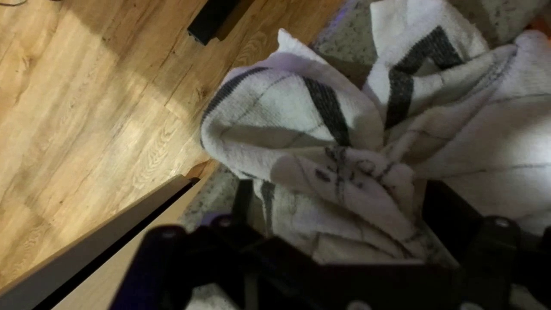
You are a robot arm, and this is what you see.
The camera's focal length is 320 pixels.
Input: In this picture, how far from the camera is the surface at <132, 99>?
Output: 43.5 in
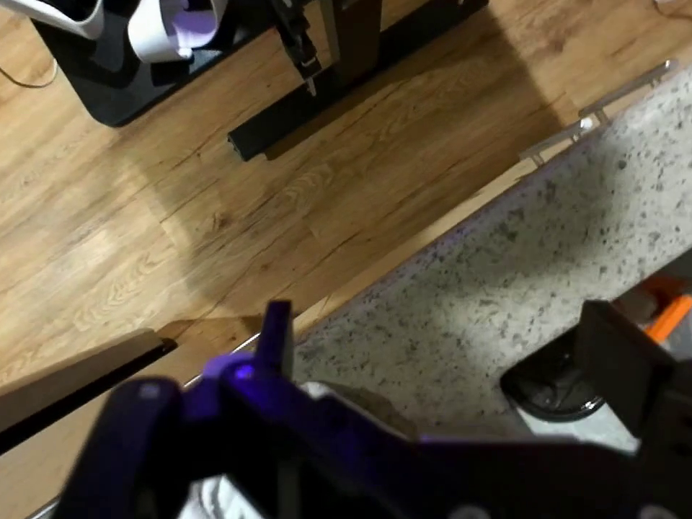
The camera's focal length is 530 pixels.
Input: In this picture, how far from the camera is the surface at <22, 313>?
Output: 49.5 in
